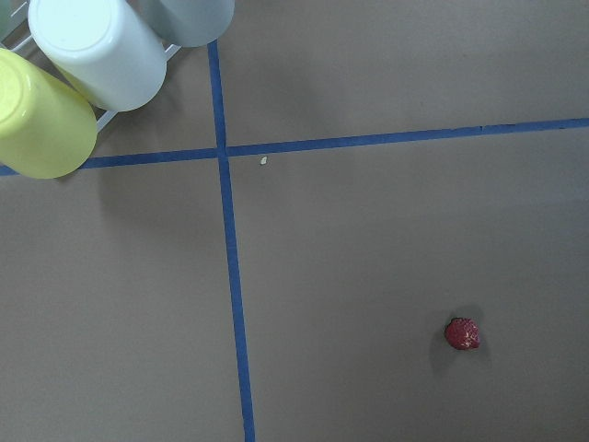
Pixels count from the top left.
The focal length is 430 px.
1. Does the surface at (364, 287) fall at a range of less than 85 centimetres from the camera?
yes
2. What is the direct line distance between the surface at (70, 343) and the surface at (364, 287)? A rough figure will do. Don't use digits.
twenty-eight centimetres
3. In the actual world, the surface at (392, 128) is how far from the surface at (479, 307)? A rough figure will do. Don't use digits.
twenty centimetres
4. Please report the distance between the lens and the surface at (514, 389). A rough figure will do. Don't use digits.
forty-two centimetres
